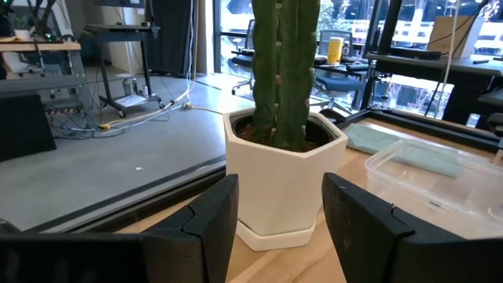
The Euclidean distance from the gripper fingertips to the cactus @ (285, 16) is 6.8 in.
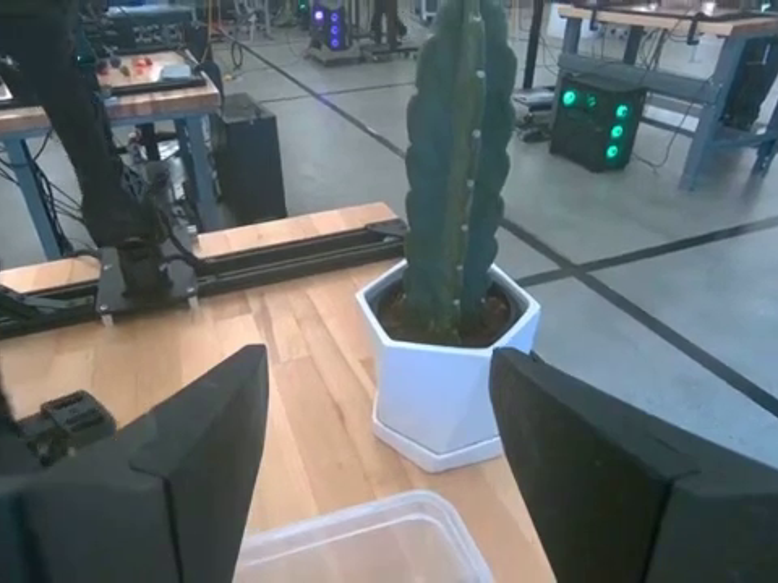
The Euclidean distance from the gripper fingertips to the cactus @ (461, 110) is 10.0 in.
